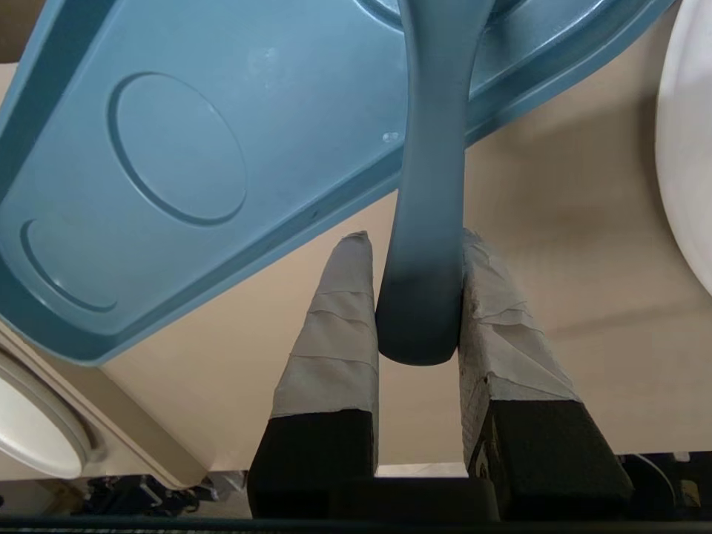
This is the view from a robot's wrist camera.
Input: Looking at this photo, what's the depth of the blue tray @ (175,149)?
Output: 226 mm
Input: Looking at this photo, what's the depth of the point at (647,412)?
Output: 236 mm
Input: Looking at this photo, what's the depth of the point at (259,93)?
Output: 193 mm
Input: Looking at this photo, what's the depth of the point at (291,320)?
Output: 297 mm
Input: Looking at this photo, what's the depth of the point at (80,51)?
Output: 207 mm
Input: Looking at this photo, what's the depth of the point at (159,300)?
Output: 302 mm
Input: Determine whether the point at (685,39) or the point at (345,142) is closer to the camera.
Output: the point at (685,39)
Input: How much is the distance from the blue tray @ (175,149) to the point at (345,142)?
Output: 86 mm
